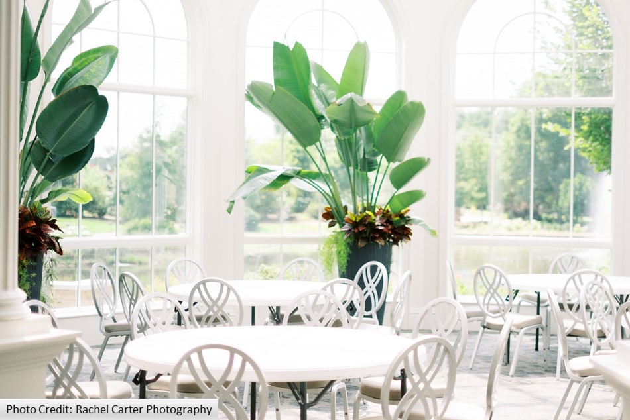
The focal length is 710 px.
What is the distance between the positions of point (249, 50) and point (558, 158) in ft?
10.5

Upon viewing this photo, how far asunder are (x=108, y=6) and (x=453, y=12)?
128 inches

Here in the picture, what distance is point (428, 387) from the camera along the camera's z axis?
2.48 m

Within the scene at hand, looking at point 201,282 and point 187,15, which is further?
point 187,15

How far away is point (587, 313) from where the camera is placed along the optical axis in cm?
638

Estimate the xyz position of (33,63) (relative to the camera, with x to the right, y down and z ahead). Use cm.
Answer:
(-185, -96, 466)

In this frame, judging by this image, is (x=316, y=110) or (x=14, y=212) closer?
(x=14, y=212)

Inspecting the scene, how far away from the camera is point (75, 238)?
6.00m

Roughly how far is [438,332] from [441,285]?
3.67 meters

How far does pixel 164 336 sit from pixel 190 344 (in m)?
0.24

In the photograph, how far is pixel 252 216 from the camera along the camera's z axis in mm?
6758

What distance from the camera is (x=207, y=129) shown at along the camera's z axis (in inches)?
256

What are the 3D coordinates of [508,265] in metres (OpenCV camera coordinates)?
(1.91, 0.55, 7.00)

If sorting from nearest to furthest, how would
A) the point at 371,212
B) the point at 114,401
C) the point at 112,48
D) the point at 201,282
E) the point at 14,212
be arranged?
the point at 114,401 < the point at 14,212 < the point at 201,282 < the point at 112,48 < the point at 371,212

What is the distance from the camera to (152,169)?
6.43m

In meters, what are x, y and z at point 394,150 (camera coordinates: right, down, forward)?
(0.66, -0.50, 5.95)

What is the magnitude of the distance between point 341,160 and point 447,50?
1.70m

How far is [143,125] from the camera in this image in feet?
20.9

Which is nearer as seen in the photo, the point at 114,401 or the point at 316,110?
the point at 114,401

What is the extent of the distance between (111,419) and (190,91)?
17.2 ft

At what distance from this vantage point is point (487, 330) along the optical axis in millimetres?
7133

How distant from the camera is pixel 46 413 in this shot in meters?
1.56

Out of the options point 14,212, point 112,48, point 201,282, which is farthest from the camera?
point 112,48
